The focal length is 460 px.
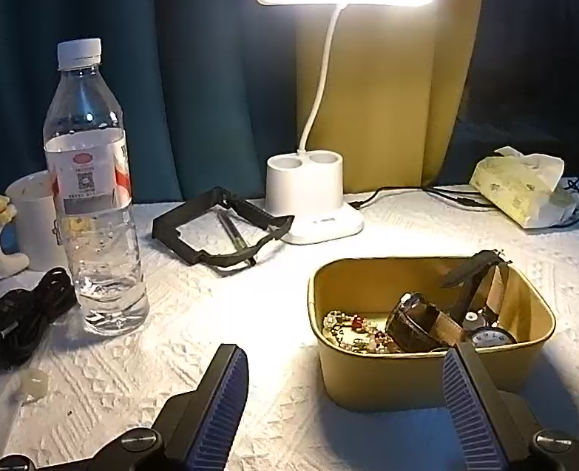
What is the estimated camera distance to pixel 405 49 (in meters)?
0.50

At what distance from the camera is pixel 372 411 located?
27.6cm

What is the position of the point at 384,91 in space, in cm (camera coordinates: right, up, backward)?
(11.4, 17.9, -53.5)

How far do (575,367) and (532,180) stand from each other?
274mm

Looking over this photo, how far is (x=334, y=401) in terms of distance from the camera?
11.18 inches

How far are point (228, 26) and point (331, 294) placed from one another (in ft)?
1.09

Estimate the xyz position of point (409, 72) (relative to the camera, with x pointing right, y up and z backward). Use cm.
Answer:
(14.4, 20.1, -52.1)

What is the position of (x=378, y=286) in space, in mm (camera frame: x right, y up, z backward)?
(70, -41, -356)

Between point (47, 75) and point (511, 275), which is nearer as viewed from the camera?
point (511, 275)

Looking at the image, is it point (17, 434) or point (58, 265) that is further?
point (58, 265)

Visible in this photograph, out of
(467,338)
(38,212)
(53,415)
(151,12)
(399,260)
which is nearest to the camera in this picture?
(53,415)

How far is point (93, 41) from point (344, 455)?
311 millimetres

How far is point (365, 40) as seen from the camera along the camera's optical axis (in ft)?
1.64

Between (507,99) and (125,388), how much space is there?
2.184 ft

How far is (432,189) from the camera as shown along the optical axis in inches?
24.39

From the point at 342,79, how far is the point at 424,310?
321mm

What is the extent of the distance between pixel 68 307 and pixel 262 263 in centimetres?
19.3

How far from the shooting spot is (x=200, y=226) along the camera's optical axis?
0.53m

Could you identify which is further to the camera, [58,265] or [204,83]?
[204,83]

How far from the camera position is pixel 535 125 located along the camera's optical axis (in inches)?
26.01

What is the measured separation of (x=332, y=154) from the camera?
0.54 m

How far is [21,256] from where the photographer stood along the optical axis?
41.6cm

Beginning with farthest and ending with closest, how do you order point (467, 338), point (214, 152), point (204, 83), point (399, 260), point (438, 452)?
1. point (214, 152)
2. point (204, 83)
3. point (399, 260)
4. point (467, 338)
5. point (438, 452)
